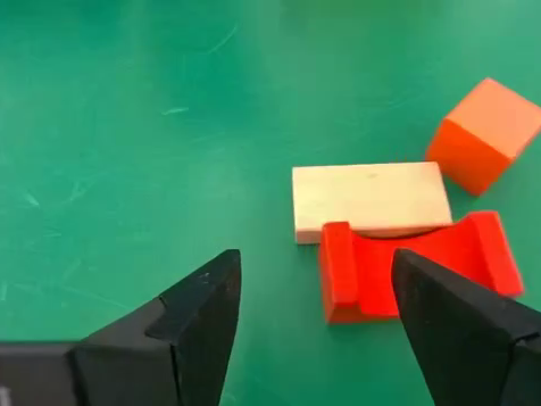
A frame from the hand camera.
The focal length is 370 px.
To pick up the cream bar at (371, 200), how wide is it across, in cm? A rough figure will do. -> About 3 cm across.
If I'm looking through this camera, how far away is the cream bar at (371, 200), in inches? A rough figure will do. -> Looks like 6 in.
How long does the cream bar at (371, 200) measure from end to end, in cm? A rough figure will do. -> It's 6 cm long.
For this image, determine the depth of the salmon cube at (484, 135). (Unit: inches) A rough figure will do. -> Looks like 5 in.
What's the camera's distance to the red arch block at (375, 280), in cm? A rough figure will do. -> Its depth is about 13 cm.
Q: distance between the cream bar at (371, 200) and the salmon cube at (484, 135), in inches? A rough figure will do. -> Estimated: 2 in.
